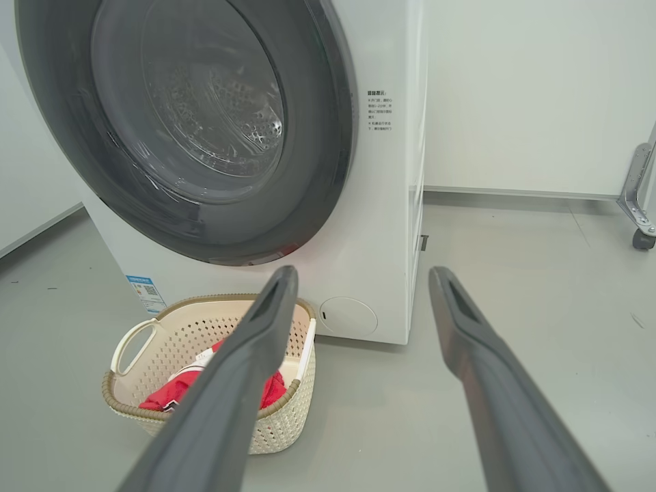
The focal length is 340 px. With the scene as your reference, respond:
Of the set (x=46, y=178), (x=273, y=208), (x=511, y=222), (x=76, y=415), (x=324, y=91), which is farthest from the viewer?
(x=46, y=178)

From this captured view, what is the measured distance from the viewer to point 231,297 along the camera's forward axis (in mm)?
603

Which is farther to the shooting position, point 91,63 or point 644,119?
point 644,119

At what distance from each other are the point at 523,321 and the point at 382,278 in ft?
1.158

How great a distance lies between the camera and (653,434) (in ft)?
1.473

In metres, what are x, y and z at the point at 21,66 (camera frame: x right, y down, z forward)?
(-0.446, -0.261, 0.490)

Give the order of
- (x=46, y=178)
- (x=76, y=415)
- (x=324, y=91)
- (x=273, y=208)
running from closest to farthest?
(x=324, y=91), (x=273, y=208), (x=76, y=415), (x=46, y=178)

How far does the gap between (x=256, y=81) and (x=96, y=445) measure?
24.41 inches

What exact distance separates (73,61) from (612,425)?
93.9 cm

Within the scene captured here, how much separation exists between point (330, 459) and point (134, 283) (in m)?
0.515

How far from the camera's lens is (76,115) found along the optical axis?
19.51 inches

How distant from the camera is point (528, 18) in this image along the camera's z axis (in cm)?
71.8

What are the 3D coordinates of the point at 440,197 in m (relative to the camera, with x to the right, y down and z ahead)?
(0.384, -0.167, 1.131)

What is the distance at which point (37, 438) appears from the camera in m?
0.576

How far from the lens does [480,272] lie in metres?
0.796

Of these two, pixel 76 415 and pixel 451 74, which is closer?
pixel 76 415

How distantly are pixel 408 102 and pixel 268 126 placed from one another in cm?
20.3

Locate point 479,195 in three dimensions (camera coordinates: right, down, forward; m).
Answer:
(0.514, -0.171, 1.115)

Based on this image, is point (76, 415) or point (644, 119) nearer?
point (76, 415)

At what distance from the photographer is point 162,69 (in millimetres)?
479

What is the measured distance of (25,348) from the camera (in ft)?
2.506

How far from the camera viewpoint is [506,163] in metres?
0.936

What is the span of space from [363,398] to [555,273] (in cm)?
55.6
